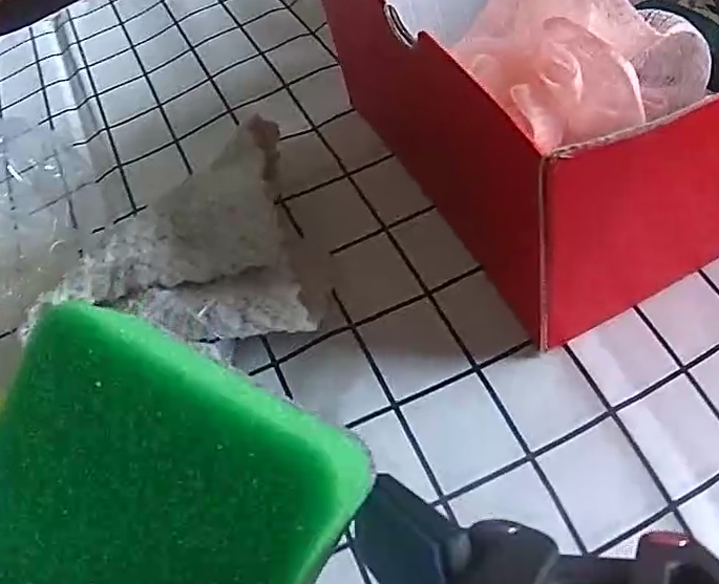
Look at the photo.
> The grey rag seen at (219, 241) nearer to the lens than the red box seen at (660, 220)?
No
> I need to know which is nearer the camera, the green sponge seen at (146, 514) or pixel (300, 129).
I'd say the green sponge seen at (146, 514).
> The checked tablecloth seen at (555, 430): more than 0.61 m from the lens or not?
No
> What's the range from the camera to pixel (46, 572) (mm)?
111 mm.
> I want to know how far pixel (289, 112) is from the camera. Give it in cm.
Maybe 45 cm.
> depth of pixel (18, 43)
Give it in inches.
Around 24 in.
